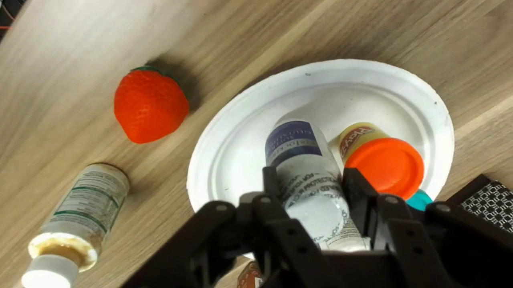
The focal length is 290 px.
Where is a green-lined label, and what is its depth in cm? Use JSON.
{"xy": [85, 203], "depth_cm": 20.6}
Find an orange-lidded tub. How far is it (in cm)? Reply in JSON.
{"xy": [384, 166], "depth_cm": 18.6}
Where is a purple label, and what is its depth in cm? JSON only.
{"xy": [294, 139], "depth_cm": 18.7}
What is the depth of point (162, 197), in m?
0.270
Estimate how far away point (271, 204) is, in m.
0.123
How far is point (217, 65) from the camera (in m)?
0.205
